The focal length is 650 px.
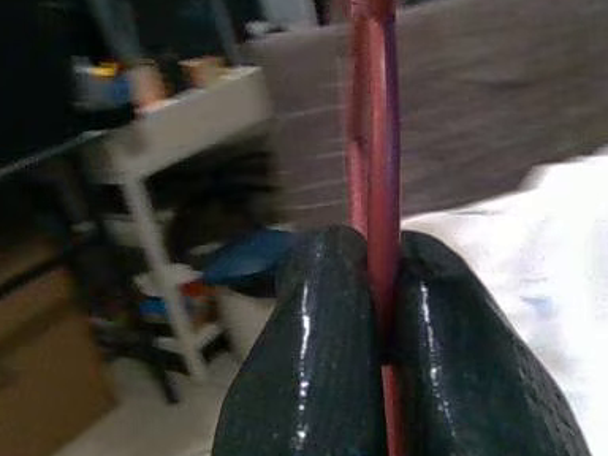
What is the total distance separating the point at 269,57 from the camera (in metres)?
0.59

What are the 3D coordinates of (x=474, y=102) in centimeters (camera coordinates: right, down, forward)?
(16.3, -12.0, 60.2)

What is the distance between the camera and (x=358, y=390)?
6.5 centimetres

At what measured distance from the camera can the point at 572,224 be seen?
436 mm

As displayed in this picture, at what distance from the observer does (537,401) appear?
6.4 centimetres

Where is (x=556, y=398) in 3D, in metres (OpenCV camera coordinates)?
(0.026, 0.018, 0.067)

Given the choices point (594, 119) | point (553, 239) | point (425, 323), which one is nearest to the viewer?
point (425, 323)

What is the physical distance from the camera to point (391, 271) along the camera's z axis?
0.08m

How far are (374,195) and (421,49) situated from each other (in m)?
0.56

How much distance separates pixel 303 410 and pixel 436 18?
604 mm

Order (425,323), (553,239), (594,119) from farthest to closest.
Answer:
(594,119)
(553,239)
(425,323)

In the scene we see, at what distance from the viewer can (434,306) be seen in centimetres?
7.3

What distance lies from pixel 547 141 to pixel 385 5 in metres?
0.57

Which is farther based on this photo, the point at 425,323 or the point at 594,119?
the point at 594,119

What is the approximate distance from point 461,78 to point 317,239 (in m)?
0.56

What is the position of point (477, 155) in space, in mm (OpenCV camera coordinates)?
(165, -68, 601)

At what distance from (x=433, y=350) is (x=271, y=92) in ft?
1.77

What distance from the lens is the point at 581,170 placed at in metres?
0.47

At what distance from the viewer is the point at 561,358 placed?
335mm

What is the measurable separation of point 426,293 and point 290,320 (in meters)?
0.02

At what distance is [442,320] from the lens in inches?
2.78
